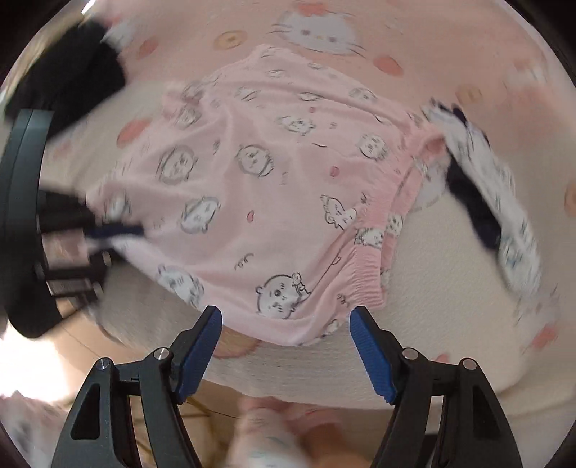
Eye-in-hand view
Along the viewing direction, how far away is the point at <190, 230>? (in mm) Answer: 177 millimeters
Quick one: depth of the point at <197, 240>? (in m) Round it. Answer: 0.18 meters
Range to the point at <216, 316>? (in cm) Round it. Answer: 10 centimeters
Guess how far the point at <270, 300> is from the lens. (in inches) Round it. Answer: 6 inches
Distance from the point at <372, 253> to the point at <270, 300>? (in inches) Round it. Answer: 4 inches
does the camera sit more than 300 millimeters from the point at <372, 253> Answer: No
